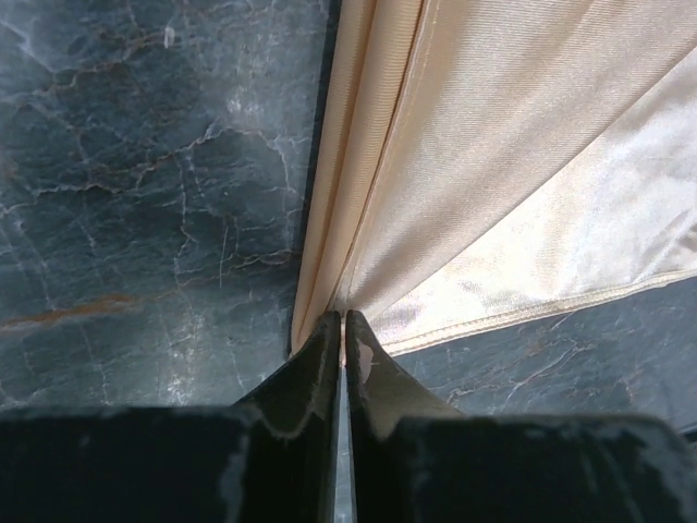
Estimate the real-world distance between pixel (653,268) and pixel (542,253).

0.089 m

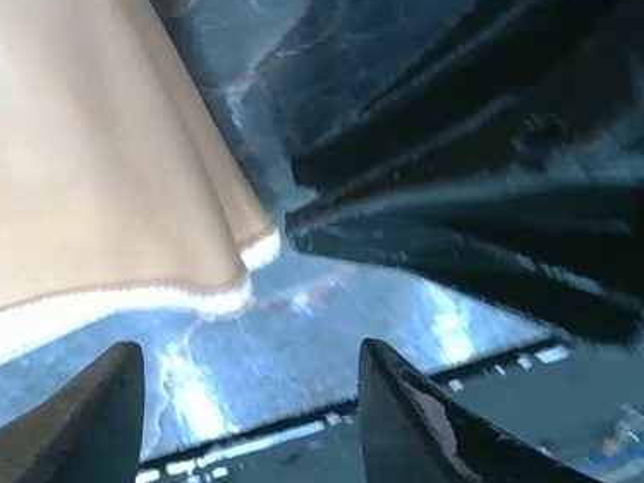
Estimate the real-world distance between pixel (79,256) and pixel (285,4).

0.084 m

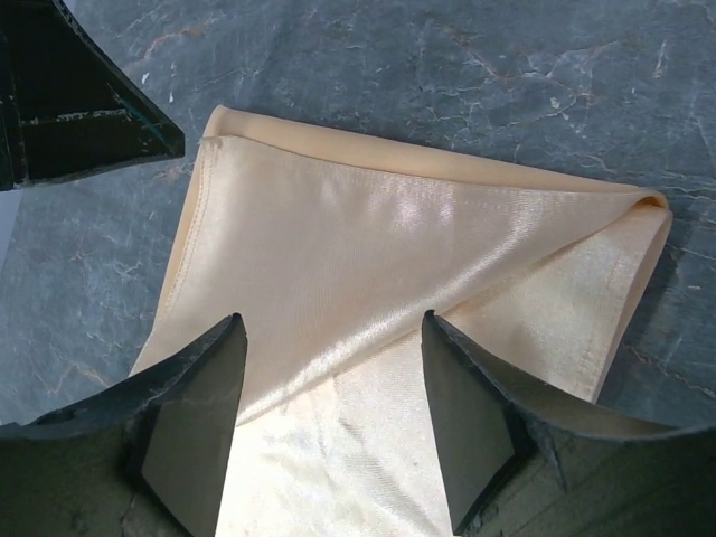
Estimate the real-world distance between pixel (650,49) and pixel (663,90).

0.015 m

